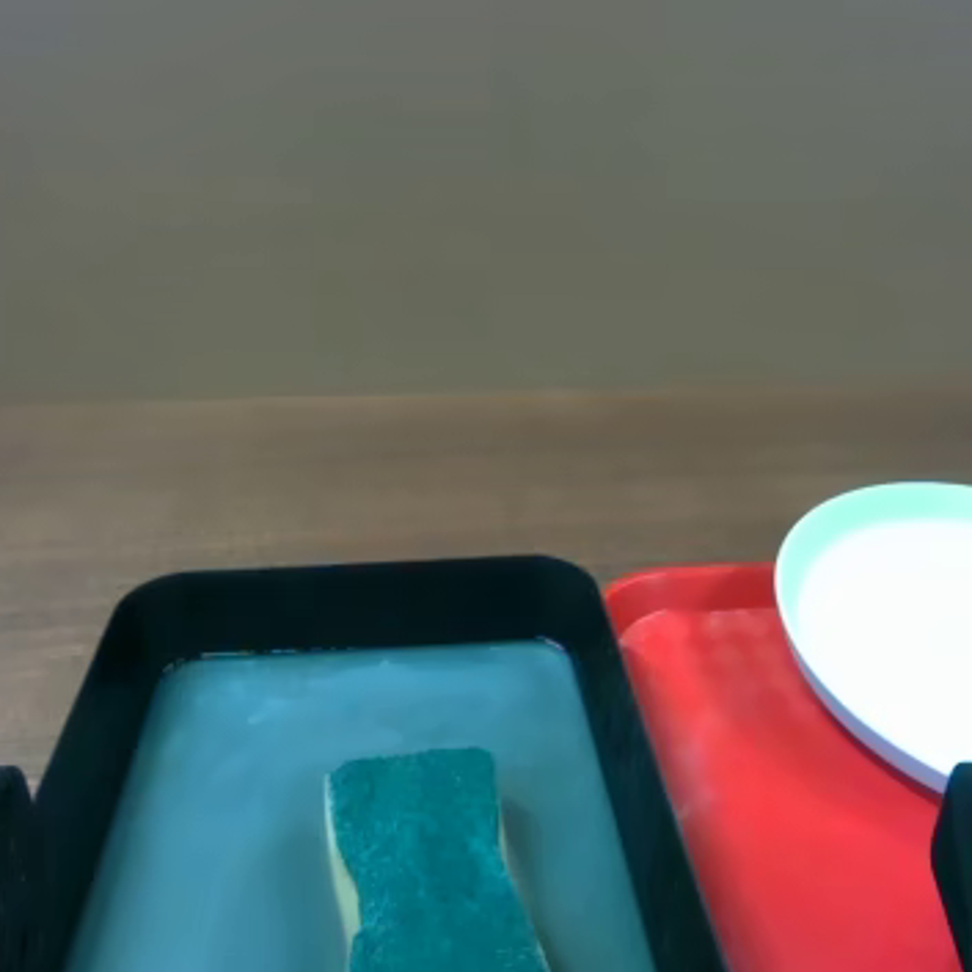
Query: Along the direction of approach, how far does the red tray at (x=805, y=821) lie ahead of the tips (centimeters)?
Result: 15.0
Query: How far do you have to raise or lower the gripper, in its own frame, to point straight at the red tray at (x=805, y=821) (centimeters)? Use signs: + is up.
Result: -15.7
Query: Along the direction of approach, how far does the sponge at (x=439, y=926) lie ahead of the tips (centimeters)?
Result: 9.0
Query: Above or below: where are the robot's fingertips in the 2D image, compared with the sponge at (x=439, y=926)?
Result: above
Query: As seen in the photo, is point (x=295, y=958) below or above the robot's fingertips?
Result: below
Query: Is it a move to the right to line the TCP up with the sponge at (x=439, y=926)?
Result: no
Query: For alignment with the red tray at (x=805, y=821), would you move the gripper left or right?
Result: right
